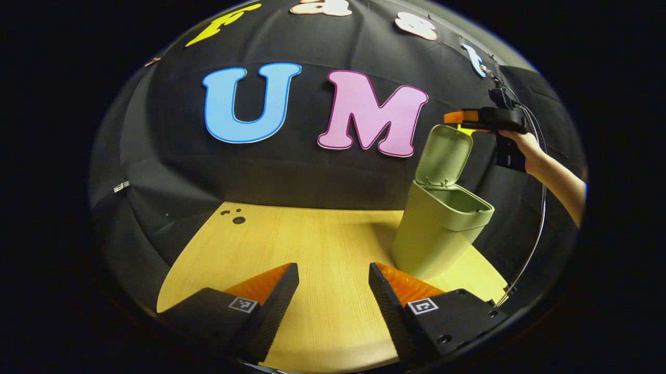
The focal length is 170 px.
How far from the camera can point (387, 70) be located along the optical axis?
37.0cm

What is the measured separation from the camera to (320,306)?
11.35 inches

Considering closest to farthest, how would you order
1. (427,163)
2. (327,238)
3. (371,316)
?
(371,316)
(427,163)
(327,238)

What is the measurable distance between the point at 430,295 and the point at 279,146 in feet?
1.75

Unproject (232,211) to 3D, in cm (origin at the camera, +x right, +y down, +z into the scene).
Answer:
(-40.8, 9.1, 58.5)

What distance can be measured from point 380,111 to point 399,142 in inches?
5.30

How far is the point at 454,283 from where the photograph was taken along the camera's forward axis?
1.098 feet

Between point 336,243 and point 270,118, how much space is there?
18.91 inches

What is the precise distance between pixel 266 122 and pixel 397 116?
409mm

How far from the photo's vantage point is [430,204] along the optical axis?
322 millimetres

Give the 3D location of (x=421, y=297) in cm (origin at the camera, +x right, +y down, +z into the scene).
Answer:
(5.6, 7.7, 7.5)

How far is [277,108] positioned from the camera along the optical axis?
0.40 m

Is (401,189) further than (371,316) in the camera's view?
Yes

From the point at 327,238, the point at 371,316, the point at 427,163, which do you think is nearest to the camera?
the point at 371,316

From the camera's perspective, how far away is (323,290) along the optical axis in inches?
13.20

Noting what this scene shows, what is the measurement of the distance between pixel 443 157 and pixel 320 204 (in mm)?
476

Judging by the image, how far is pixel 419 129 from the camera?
0.49 meters

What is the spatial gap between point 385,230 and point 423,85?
62.2 cm

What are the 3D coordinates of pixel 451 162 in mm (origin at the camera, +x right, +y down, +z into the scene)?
(343, -97, 389)

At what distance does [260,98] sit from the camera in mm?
378

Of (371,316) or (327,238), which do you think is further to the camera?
(327,238)

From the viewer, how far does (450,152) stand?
366 mm

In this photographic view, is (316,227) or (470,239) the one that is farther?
(316,227)
